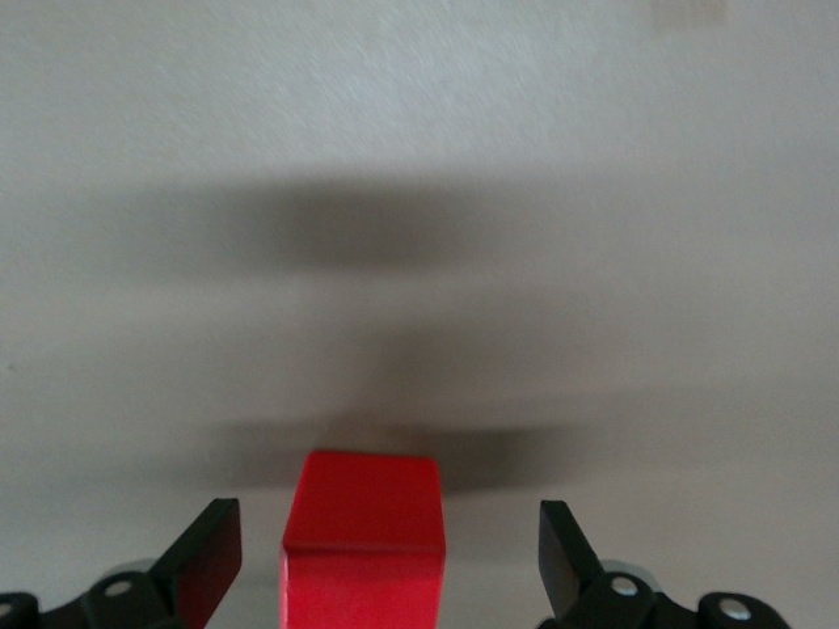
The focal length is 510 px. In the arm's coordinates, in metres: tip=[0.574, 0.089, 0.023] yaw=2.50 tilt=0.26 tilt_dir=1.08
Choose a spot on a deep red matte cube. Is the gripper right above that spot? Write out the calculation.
Deep red matte cube: pixel (365, 544)
Where the gripper would land: (391, 512)
Error right in the picture ≈ -0.008 m
Error up in the picture ≈ -0.001 m
Picture right, in the arm's axes = (cos(yaw), sin(yaw)) = (cos(2.50), sin(2.50)) = (-0.801, 0.598)
Picture up, in the arm's axes = (-sin(yaw), cos(yaw)) = (-0.598, -0.801)
Move = error right * picture right + error up * picture up = -0.008 * (-0.801, 0.598) + (-0.001) * (-0.598, -0.801) = (0.007, -0.004) m
Target = tip + move = (0.574, 0.089) + (0.007, -0.004) = (0.581, 0.085) m
Distance to move = sqrt(0.007^2 + (-0.004)^2) = 0.008 m
Lined up (within 0.02 m)? 0.008 < 0.02, so yes
